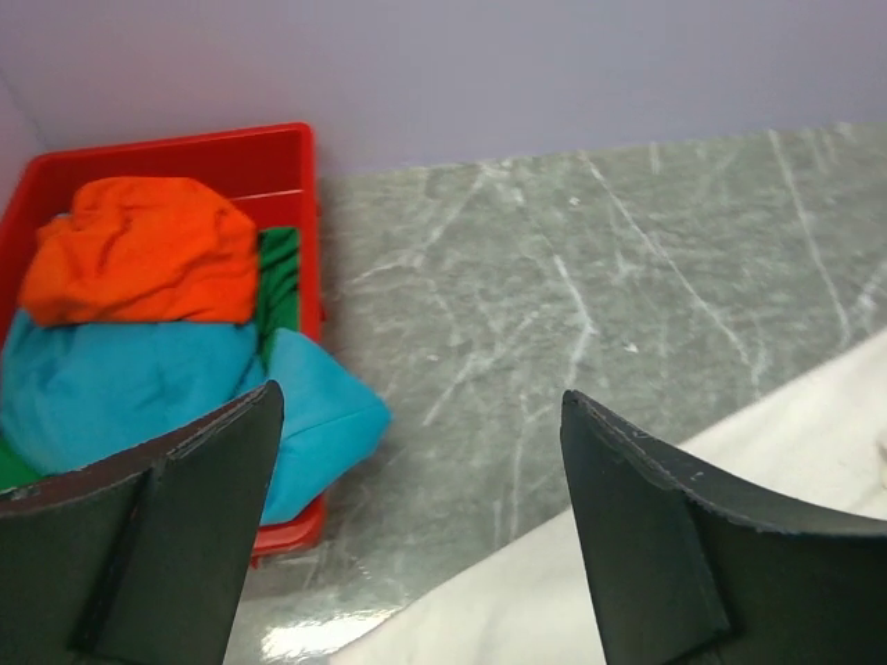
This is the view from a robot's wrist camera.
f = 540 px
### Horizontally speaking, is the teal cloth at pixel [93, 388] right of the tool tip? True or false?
False.

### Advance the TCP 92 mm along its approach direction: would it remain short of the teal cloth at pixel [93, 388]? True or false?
True.

